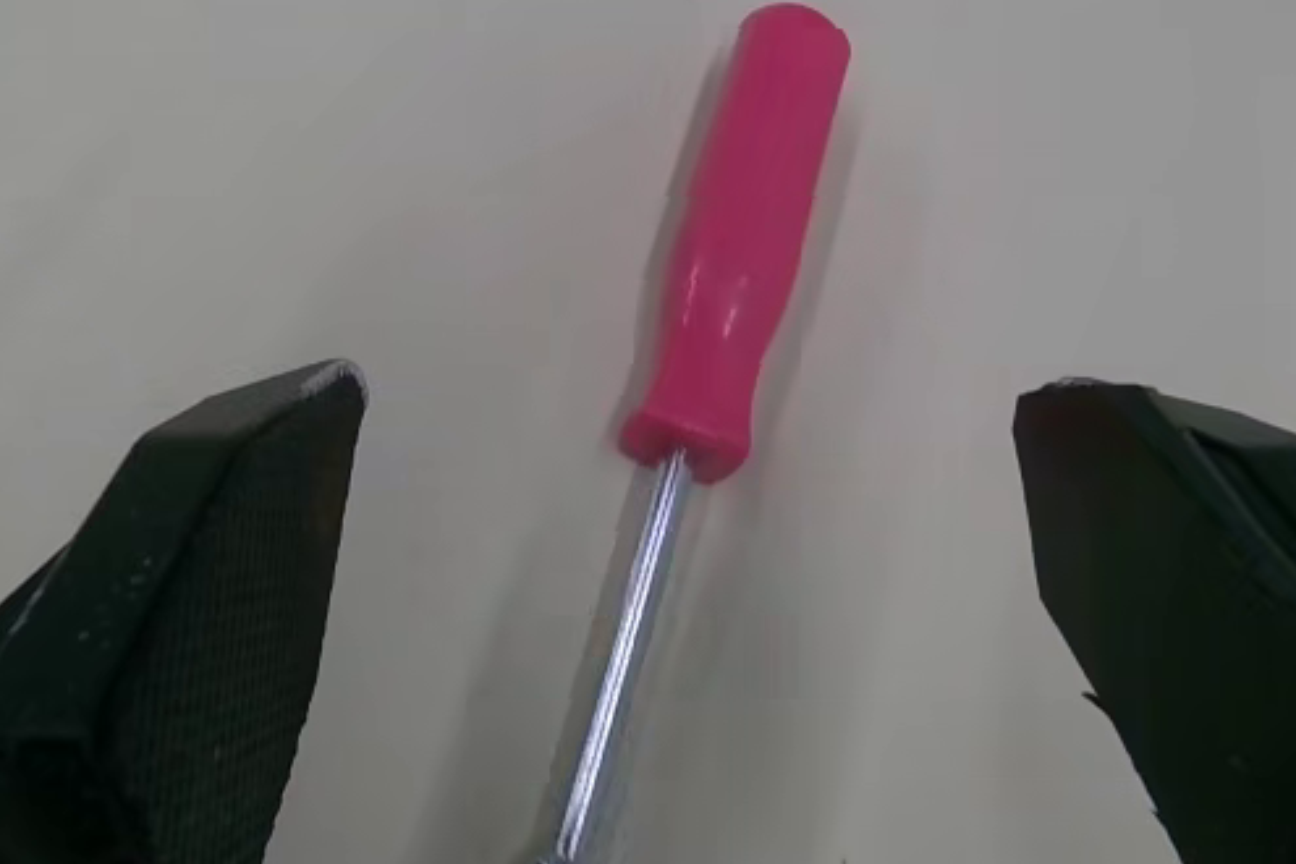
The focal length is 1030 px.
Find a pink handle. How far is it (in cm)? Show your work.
Position in the image: (734, 255)
Edge pixels: (682, 224), (800, 257)
Size in pixels = sqrt((800 - 682)^2 + (257 - 224)^2) = 123 px
Real size ≈ 1.9 cm
Distance from the camera = focal length * real size / size in pixels = 1030 * 1.9 / 123 = 15.9 cm
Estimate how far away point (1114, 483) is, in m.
0.08
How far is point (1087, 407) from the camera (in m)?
0.08
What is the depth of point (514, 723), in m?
0.13
